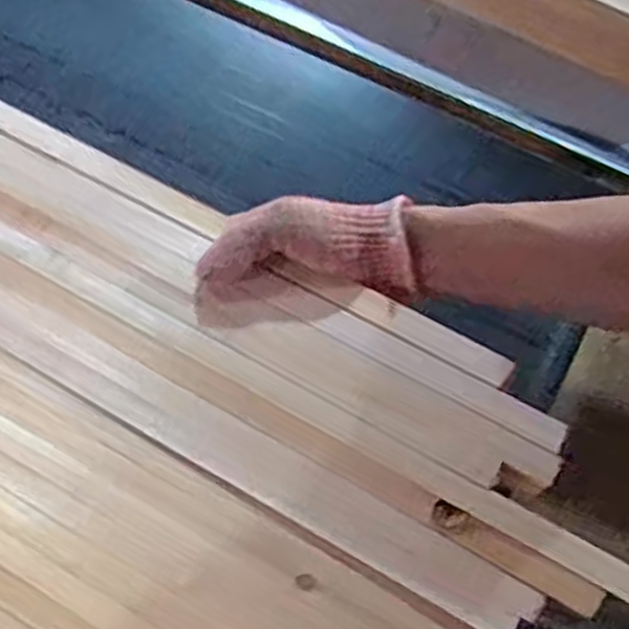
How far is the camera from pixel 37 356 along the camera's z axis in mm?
531

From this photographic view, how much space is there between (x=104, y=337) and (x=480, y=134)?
358 millimetres

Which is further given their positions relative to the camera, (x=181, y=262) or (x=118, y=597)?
(x=181, y=262)

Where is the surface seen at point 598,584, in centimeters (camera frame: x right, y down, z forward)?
(16.1, 15.3, 47.5)

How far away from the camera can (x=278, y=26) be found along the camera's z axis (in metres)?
0.725

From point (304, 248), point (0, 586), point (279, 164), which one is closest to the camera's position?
point (0, 586)

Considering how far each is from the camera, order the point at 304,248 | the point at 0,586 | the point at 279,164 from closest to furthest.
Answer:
the point at 0,586 → the point at 304,248 → the point at 279,164

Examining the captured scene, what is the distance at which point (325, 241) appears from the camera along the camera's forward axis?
0.529 m

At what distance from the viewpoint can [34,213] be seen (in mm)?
563

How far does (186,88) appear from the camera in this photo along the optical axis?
708 mm

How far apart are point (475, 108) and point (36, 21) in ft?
1.255

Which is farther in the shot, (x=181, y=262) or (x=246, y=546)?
(x=181, y=262)

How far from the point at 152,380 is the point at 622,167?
41.9 centimetres

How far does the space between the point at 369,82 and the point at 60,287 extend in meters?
0.325

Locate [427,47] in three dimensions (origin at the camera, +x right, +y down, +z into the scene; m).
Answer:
(0.102, -0.241, 0.779)

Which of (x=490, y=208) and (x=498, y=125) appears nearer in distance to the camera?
(x=490, y=208)

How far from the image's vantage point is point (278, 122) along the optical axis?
697mm

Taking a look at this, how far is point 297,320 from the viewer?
1.735 feet

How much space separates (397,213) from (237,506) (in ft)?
0.674

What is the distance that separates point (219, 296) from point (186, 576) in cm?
17.2

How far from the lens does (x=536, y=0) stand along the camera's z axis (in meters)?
0.692

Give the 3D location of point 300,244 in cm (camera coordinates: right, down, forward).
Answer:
(-0.9, -4.4, 53.3)

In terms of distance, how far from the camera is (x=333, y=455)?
1.650 feet
